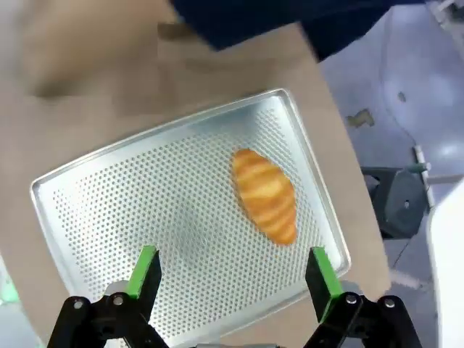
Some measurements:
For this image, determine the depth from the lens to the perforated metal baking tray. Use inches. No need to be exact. 14 inches.
